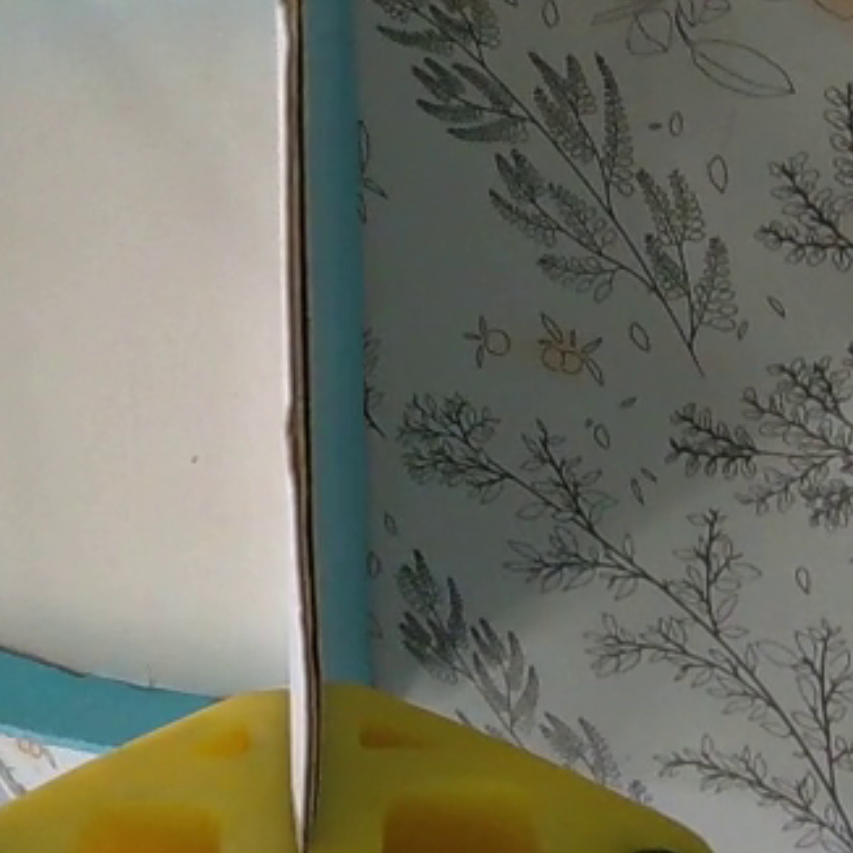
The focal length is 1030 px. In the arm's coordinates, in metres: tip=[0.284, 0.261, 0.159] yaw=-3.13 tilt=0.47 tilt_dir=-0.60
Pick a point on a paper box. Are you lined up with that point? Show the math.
Paper box: pixel (103, 160)
Going straight down, the gripper lands at: (546, 400)
Offset right in the picture: about -0.110 m
Offset up in the picture: about 0.055 m
Picture right, in the arm's axes = (cos(yaw), sin(yaw)) = (cos(-3.13), sin(-3.13)) = (-1.000, -0.012)
Picture up, in the arm's axes = (-sin(yaw), cos(yaw)) = (0.012, -1.000)
Move = offset right * picture right + offset up * picture up = -0.110 * (-1.000, -0.012) + 0.055 * (0.012, -1.000) = (0.111, -0.054) m
Target = tip + move = (0.284, 0.261) + (0.111, -0.054) = (0.395, 0.207) m
Distance to move = sqrt(0.111^2 + (-0.054)^2) = 0.123 m
Lined up (within 0.02 m)? 0.123 >= 0.02, so no
